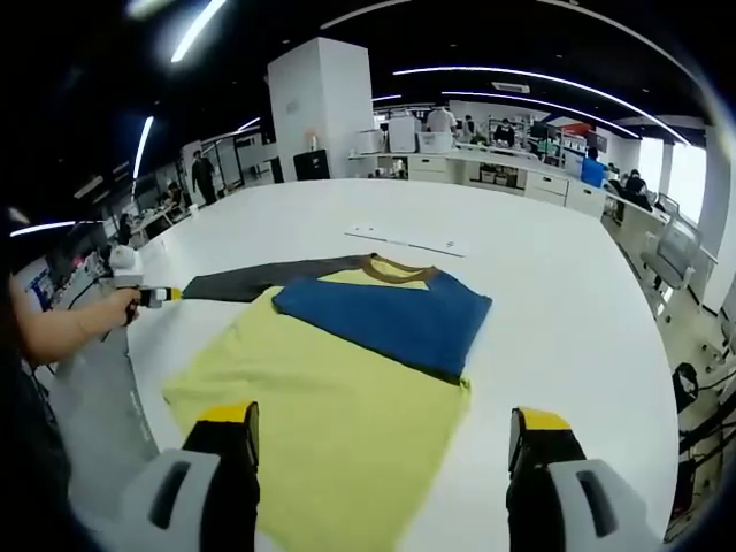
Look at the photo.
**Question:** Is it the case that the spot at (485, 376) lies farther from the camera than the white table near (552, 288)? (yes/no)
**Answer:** No.

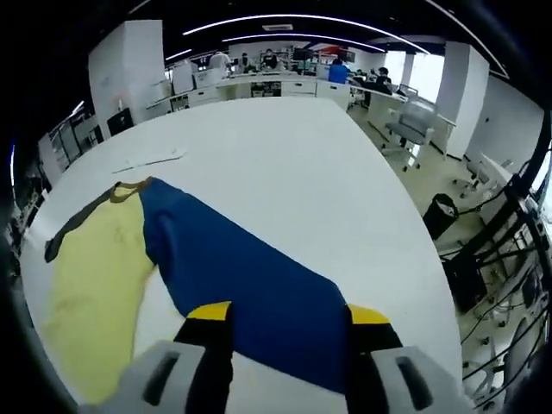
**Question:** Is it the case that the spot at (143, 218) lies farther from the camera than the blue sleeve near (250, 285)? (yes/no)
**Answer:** Yes.

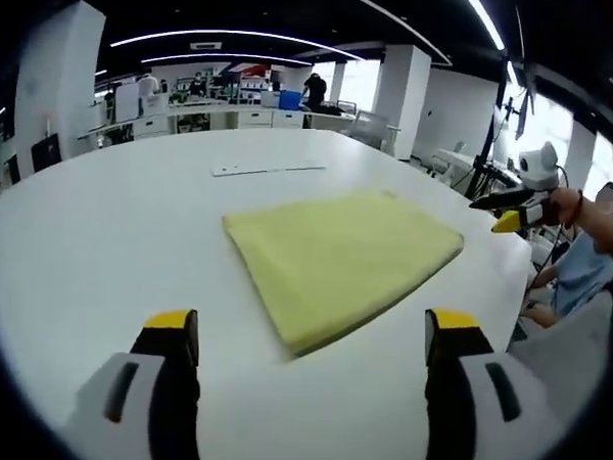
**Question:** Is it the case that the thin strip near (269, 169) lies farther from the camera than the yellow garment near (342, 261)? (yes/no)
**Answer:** Yes.

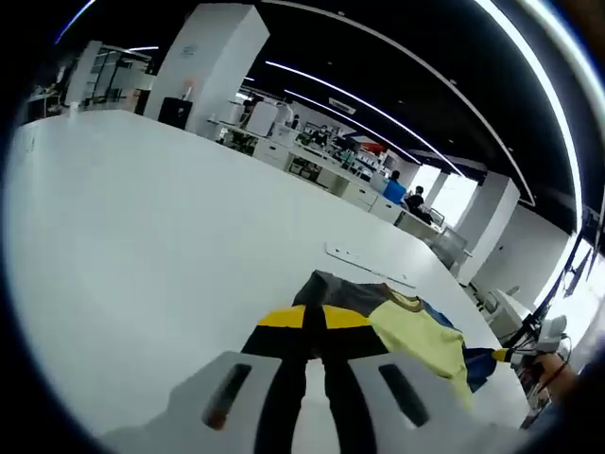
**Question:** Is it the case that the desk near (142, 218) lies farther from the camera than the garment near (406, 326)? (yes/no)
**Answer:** No.

